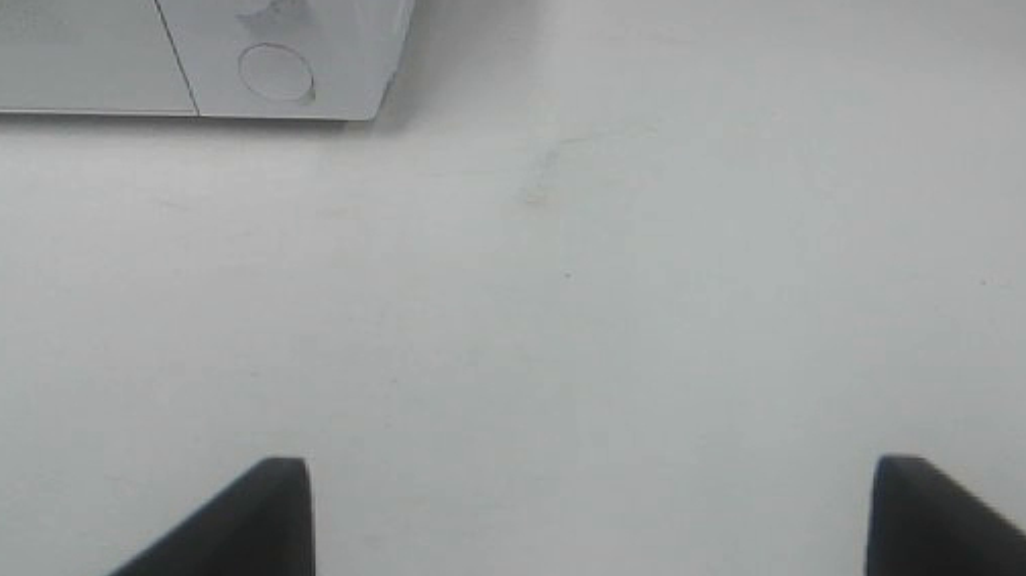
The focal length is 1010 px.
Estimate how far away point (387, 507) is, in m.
0.40
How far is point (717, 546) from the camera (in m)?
0.39
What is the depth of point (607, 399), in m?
0.43
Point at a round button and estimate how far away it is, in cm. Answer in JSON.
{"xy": [277, 76], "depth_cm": 50.8}
